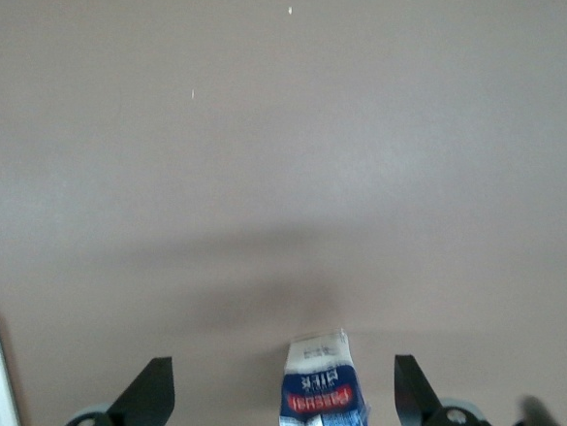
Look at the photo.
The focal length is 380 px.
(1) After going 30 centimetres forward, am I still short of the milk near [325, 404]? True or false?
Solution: False
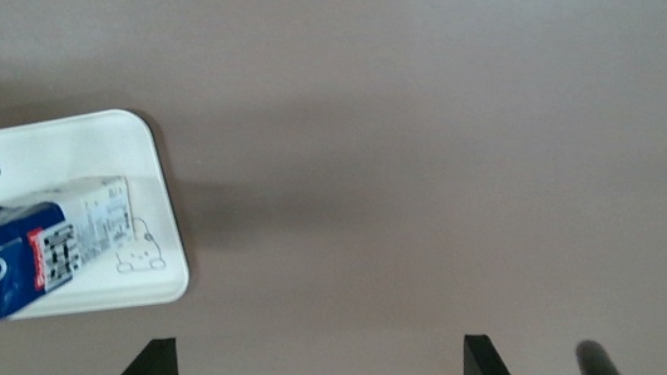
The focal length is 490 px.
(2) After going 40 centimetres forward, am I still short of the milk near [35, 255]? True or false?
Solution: False
